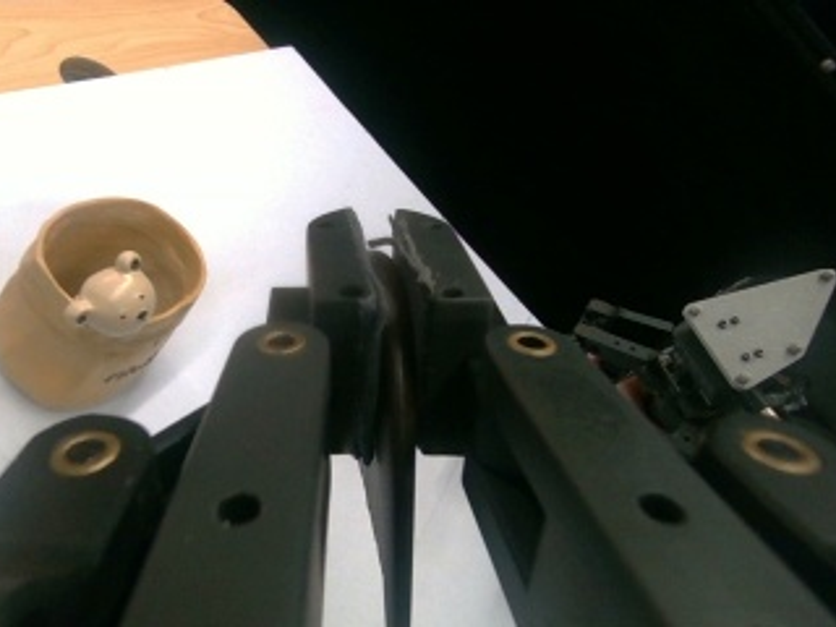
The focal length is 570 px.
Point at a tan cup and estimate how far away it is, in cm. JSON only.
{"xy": [69, 364], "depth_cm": 24.6}
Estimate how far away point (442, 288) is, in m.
0.090
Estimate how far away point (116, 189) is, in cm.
37.0
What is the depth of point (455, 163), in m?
1.198
